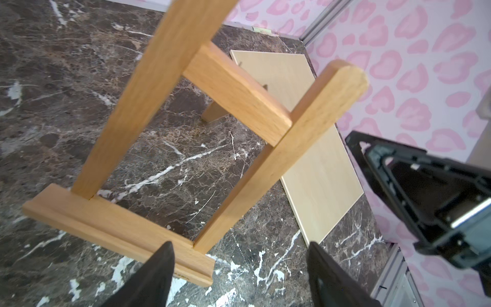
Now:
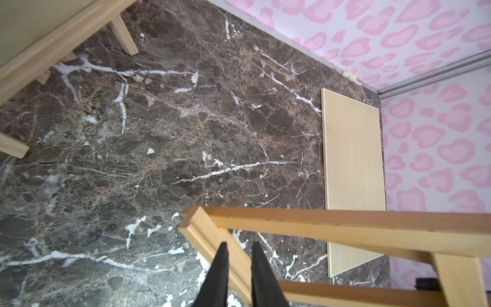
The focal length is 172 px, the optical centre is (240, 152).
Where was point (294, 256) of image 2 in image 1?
[261, 253]
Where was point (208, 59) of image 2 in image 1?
[34, 59]
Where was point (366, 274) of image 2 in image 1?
[349, 226]
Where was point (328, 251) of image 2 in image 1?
[299, 224]
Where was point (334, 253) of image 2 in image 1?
[307, 224]
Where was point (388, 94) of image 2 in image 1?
[310, 37]
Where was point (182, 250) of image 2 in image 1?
out of view
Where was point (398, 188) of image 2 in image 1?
[351, 125]
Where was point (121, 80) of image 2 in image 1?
out of view
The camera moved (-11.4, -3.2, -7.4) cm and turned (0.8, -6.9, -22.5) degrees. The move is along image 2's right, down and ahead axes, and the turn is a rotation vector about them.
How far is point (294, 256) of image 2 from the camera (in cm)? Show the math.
In image 1: (261, 253)
Lens distortion: small, but non-square pixels can throw off triangulation
Estimated depth ≈ 37.6 cm
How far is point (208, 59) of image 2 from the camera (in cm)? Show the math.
In image 1: (34, 59)
Lens distortion: small, but non-square pixels can throw off triangulation
Estimated depth ≈ 32.2 cm
